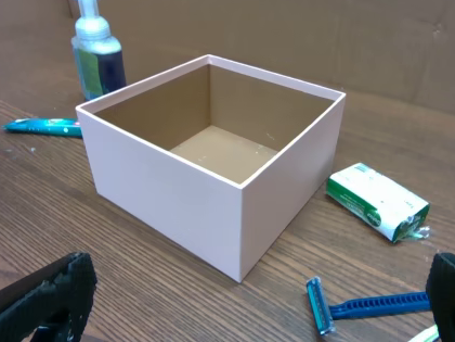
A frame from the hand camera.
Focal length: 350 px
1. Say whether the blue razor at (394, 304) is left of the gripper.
No.
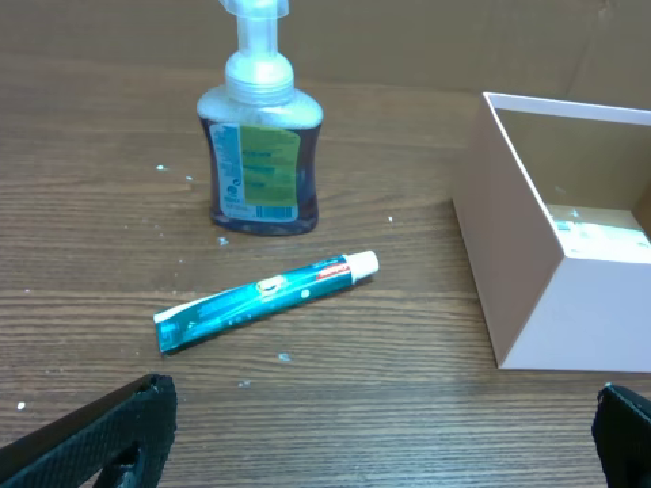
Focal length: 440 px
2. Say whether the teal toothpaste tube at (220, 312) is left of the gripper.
Yes.
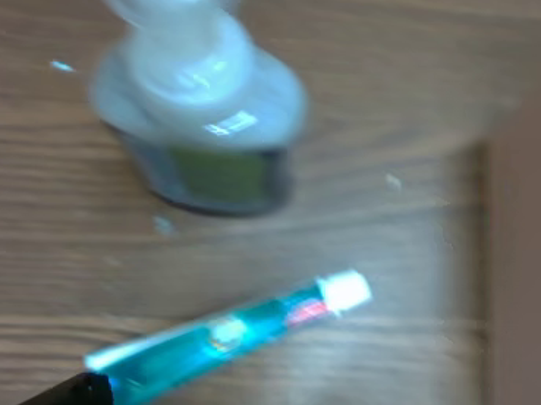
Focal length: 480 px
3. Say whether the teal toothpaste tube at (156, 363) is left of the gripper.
Yes.
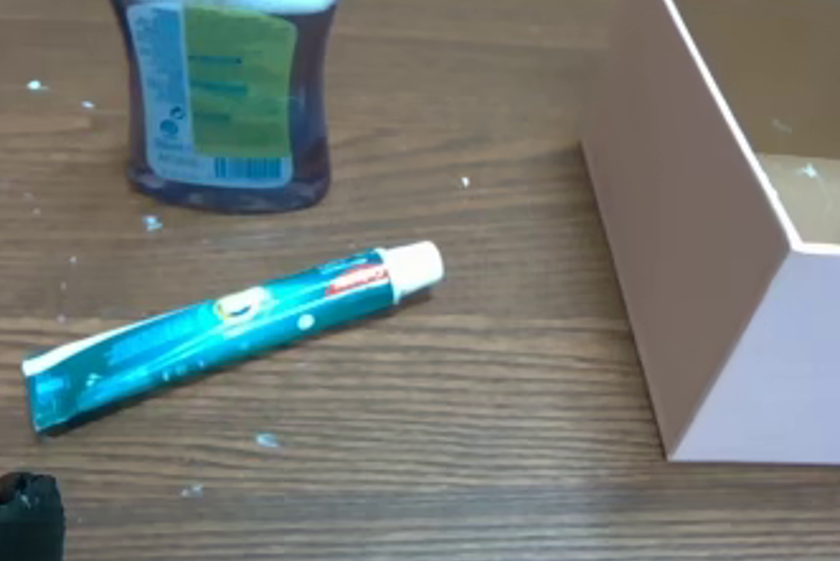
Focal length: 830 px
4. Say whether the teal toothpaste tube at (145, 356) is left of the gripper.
Yes.
